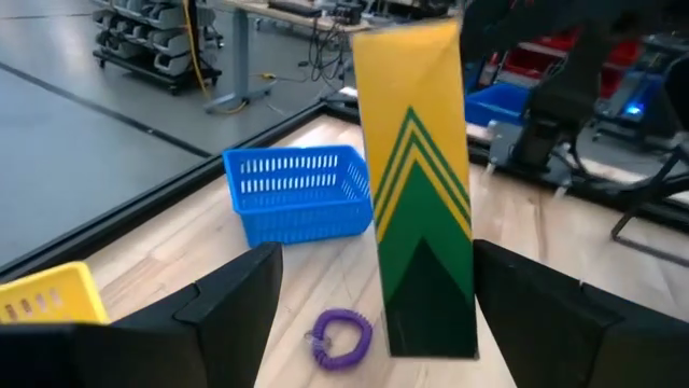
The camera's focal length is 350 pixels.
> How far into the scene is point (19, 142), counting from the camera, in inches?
The depth is 73.2 inches.
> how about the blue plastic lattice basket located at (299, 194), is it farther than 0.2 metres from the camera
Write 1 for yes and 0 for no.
1
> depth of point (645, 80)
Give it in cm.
Its depth is about 334.1 centimetres.
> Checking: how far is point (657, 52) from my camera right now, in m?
Its depth is about 3.245 metres.
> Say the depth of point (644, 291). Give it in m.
Looks like 0.377 metres.
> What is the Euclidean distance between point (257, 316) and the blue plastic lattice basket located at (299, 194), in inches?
Estimated: 13.6 inches.
